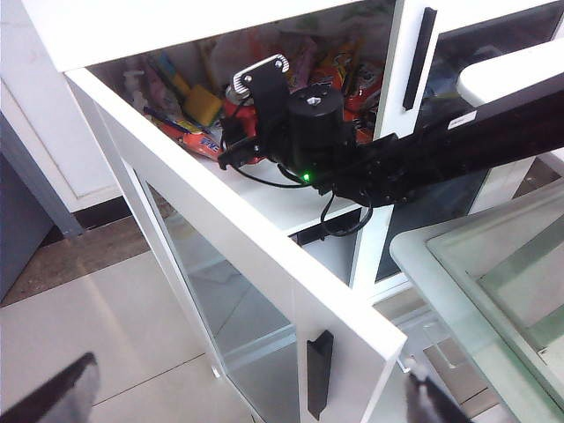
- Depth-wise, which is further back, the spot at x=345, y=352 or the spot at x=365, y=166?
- the spot at x=365, y=166
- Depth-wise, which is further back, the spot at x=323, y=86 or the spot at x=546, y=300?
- the spot at x=546, y=300
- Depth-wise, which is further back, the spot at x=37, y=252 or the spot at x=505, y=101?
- the spot at x=37, y=252
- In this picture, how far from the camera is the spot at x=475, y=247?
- 835 millimetres
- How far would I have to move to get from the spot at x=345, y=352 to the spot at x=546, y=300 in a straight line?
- 675 millimetres
